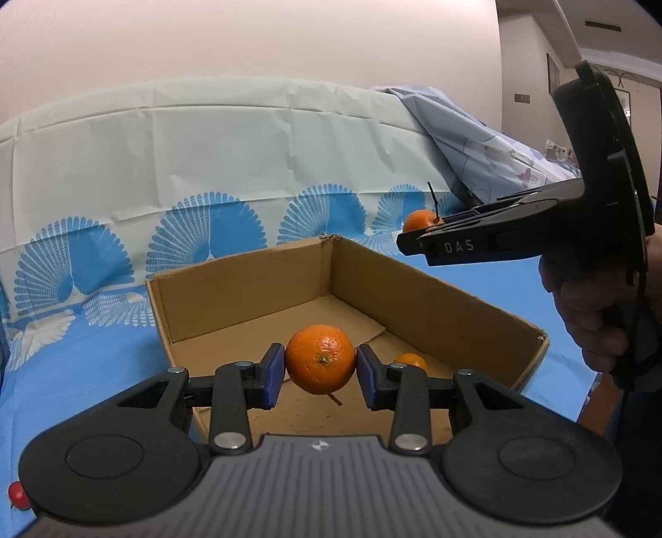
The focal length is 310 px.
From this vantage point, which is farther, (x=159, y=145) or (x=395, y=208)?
(x=395, y=208)

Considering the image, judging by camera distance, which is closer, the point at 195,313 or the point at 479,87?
the point at 195,313

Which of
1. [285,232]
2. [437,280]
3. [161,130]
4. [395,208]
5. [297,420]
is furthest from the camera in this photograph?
[395,208]

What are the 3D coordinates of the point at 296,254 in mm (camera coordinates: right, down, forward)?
(-37, -33, 443)

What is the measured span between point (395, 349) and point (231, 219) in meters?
0.44

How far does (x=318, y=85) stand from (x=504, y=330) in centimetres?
72.8

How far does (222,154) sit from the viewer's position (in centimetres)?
59.1

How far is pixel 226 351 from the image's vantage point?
376 mm

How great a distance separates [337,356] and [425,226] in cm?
14.5

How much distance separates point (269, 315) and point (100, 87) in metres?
0.68

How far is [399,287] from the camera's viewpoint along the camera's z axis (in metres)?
0.39

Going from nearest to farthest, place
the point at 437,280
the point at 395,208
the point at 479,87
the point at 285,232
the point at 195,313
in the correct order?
the point at 437,280, the point at 195,313, the point at 285,232, the point at 395,208, the point at 479,87

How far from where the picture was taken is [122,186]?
48.1 centimetres

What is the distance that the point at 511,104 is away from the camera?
226.0cm

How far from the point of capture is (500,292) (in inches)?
22.07

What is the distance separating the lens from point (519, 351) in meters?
0.26

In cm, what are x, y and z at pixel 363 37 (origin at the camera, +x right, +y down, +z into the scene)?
(14.8, -85.8, 85.1)

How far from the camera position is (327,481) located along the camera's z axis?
4.9 cm

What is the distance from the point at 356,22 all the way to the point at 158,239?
979mm

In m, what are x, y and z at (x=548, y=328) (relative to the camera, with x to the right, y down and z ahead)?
(0.404, 0.091, 0.436)

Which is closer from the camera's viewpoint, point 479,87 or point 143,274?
point 143,274

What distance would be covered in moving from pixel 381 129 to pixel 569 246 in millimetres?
832

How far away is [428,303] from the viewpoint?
0.35 m
